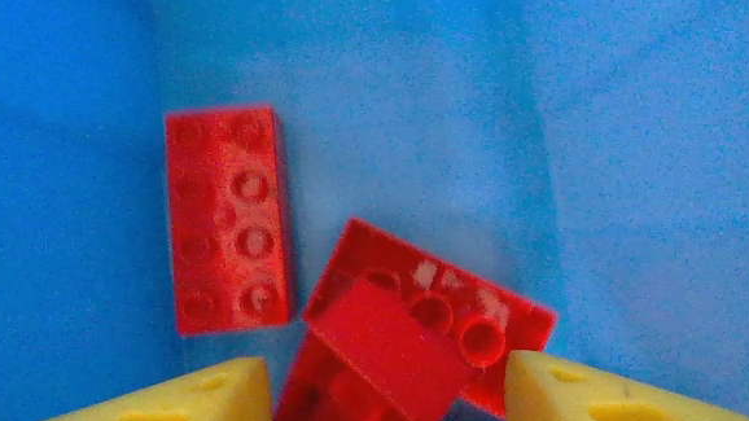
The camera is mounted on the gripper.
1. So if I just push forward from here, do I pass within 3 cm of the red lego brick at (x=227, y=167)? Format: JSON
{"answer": false}
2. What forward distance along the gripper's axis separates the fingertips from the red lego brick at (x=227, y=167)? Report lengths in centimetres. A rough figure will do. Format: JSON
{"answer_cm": 7}
